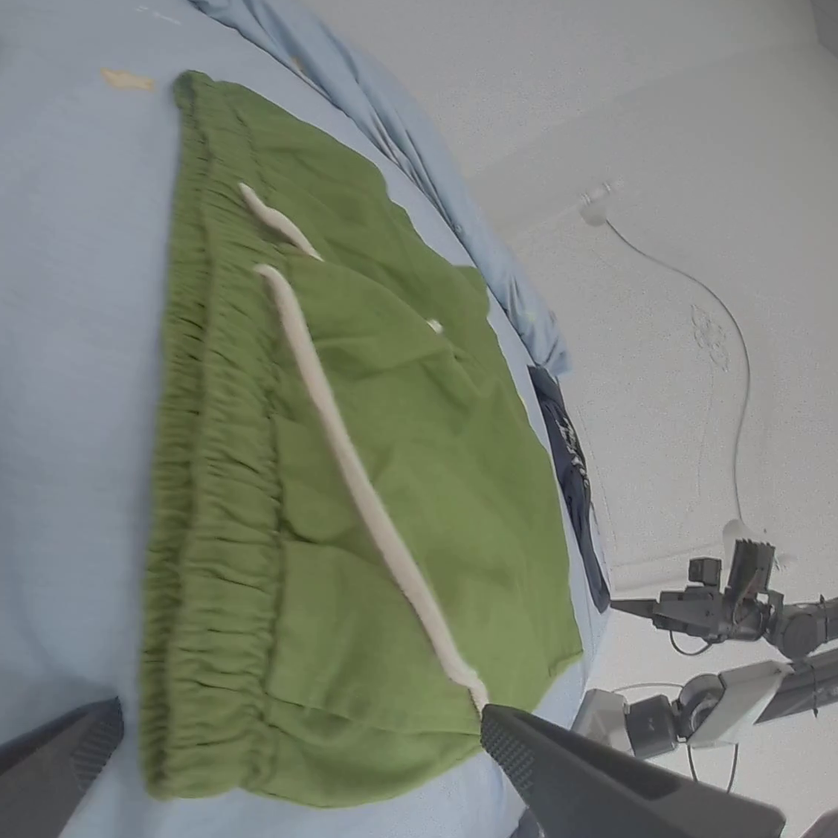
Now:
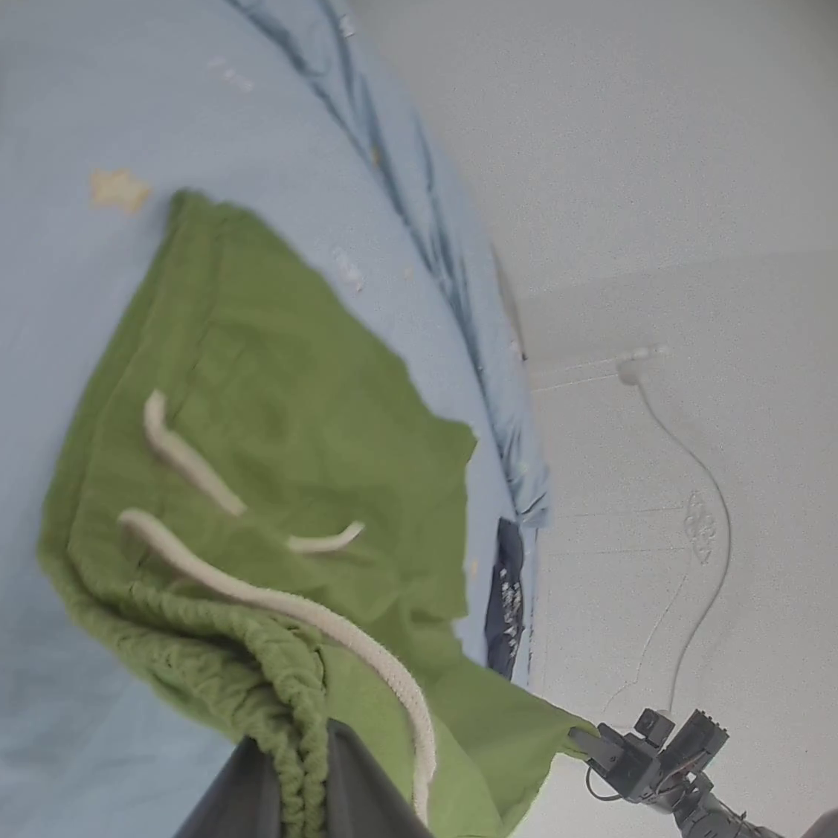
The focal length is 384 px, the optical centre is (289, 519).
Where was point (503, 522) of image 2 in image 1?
[531, 368]
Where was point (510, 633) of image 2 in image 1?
[578, 463]
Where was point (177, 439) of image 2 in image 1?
[278, 214]
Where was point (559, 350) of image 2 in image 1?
[520, 213]
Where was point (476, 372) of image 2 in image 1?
[457, 234]
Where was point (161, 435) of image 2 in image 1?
[265, 209]
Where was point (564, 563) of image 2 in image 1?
[597, 408]
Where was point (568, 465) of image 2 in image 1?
[568, 315]
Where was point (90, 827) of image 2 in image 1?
hidden
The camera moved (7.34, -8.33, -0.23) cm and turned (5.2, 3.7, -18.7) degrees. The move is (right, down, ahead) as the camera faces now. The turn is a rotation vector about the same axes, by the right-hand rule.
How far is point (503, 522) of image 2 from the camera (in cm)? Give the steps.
Same point in image 1: (531, 368)
Lens distortion: too large to triangulate
Depth by eye ≈ 70.0 cm
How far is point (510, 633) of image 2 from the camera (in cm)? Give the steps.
Same point in image 1: (578, 463)
Lens distortion: too large to triangulate
Depth by eye ≈ 59.9 cm
